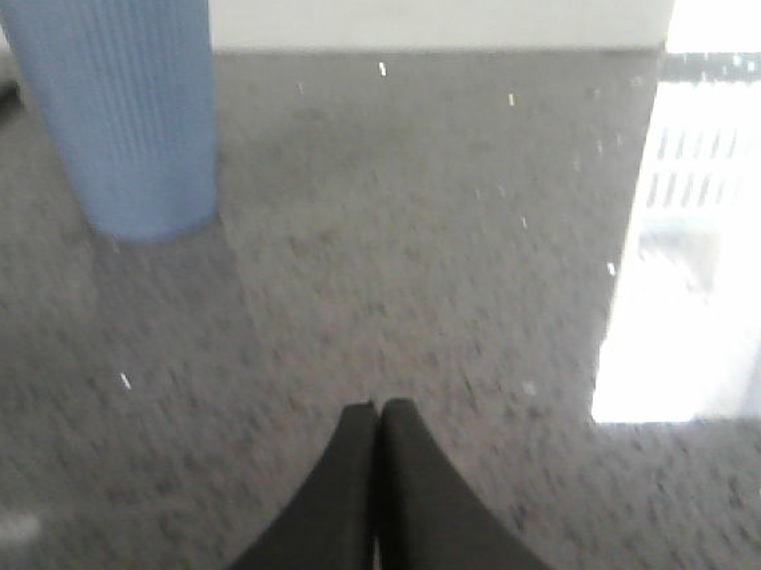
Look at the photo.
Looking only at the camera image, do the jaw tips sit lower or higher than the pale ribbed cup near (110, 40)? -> Lower
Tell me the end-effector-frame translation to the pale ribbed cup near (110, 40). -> 9.3 cm to the left, 6.6 cm up and 14.4 cm forward
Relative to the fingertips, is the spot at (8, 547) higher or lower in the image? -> Lower
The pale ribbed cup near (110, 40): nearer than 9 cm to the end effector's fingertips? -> No
